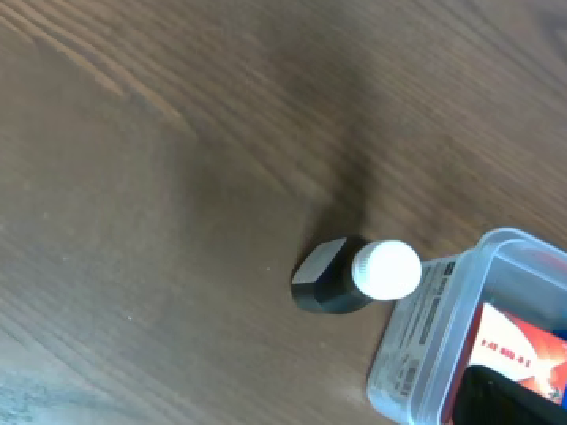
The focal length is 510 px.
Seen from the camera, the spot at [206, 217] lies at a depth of 36.1 centimeters.
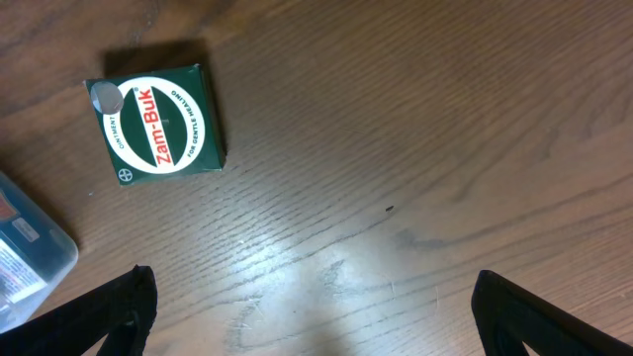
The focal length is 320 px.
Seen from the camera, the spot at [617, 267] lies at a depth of 30.1 centimeters.
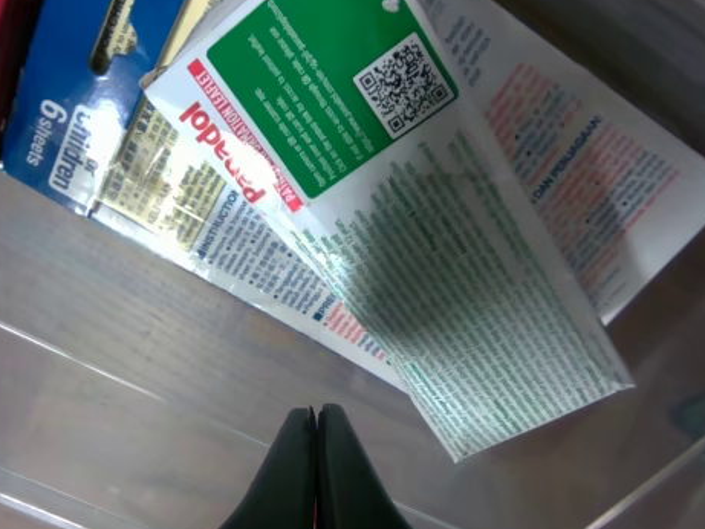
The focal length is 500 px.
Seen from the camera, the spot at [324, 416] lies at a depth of 8.7 centimeters.
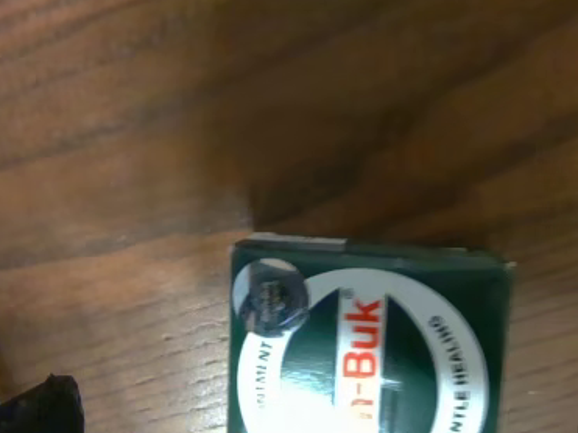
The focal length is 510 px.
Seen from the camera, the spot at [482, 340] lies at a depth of 10.3 centimeters.
